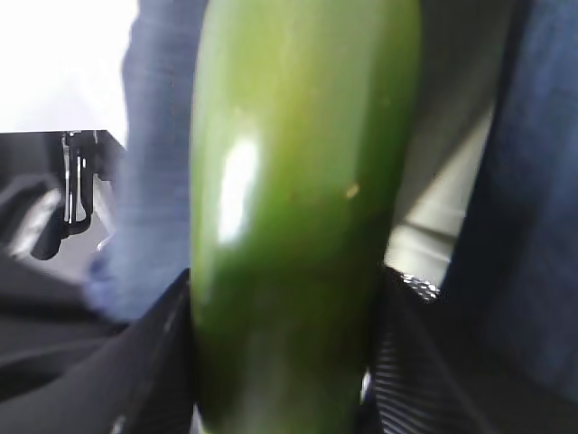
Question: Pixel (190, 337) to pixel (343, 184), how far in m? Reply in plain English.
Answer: approx 0.050 meters

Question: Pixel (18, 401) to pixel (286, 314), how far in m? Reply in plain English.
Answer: approx 0.048 meters

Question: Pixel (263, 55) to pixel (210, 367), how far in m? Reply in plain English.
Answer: approx 0.069 meters

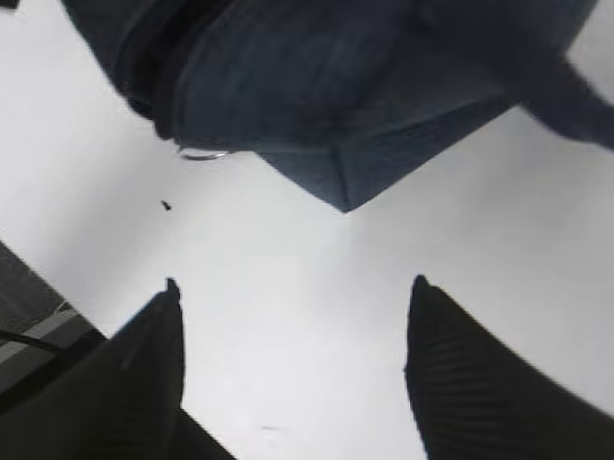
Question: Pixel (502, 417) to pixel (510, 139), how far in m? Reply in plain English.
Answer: approx 0.238 meters

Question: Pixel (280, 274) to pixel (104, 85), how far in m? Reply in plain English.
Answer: approx 0.157 meters

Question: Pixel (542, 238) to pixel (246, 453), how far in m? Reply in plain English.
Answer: approx 0.187 meters

